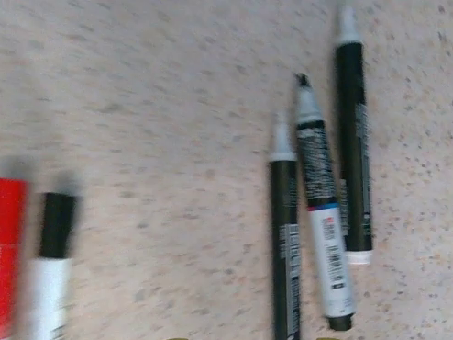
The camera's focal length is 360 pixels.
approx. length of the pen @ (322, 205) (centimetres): 14
